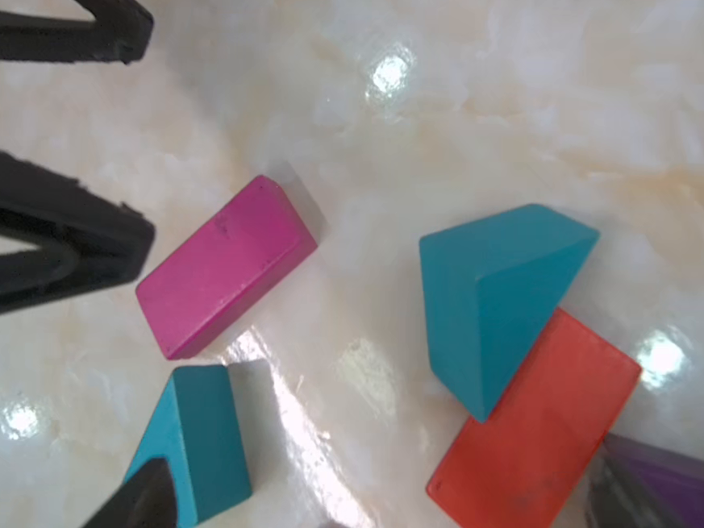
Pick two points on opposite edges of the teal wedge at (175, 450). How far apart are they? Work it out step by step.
Physical size ~ 3.2 cm
Edge pixels: (133, 458), (242, 438)
Apparent size = sqrt((242 - 133)**2 + (458 - 438)**2) = 111 px
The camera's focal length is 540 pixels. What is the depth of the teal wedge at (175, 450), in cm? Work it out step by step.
Depth = focal length * physical size / apparent size = 540 * 3.2 / 111 = 15.6 cm
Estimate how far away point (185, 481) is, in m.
0.147
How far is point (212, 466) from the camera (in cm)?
15.7
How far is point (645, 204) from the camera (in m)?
0.159
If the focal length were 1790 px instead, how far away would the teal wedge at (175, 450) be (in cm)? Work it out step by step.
Depth = focal length * physical size / apparent size = 1790 * 3.2 / 111 = 51.6 cm
